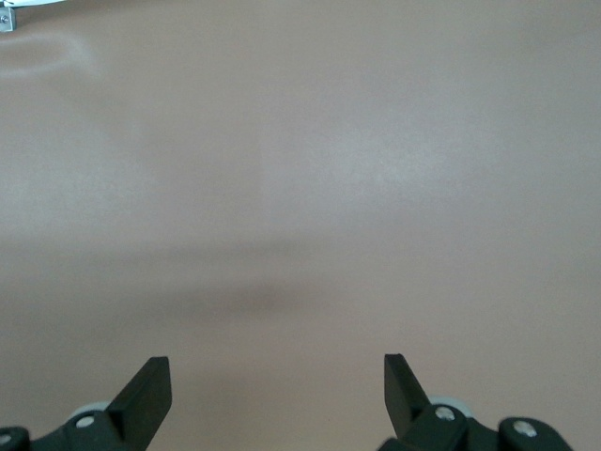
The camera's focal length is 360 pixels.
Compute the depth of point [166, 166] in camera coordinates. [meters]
0.621 m
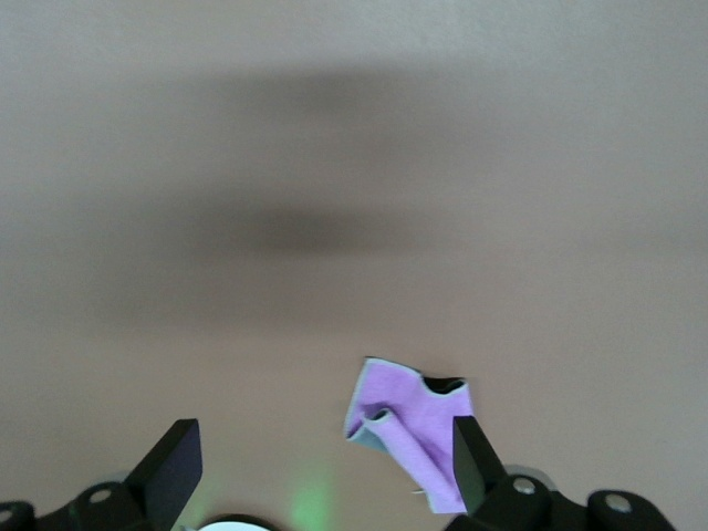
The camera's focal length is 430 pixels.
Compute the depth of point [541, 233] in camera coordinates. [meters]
0.361 m
